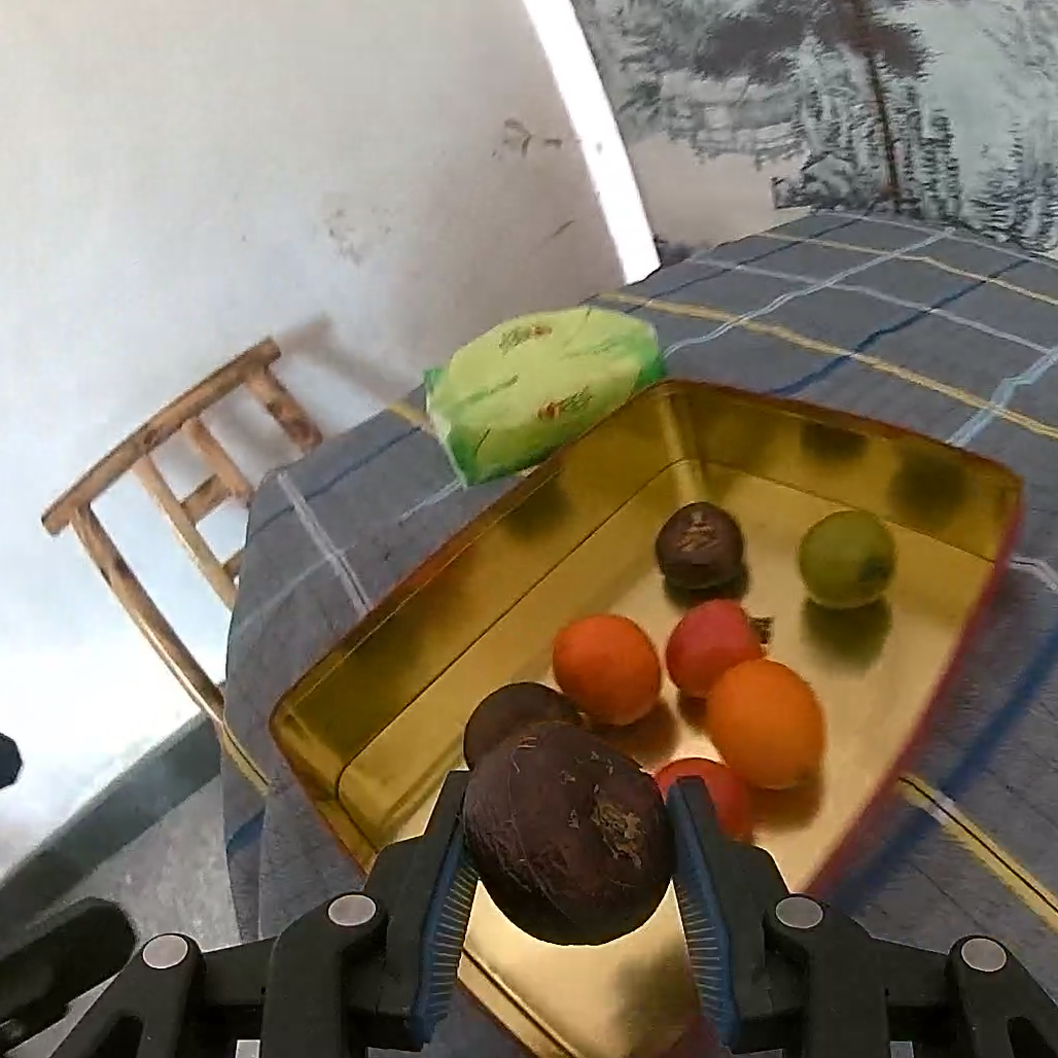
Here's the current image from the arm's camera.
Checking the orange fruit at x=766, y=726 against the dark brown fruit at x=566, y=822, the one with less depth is the dark brown fruit.
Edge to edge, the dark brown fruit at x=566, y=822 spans 1.3 inches.
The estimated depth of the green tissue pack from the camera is 12.8 inches.
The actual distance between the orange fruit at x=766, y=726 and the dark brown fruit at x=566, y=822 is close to 3.6 inches.
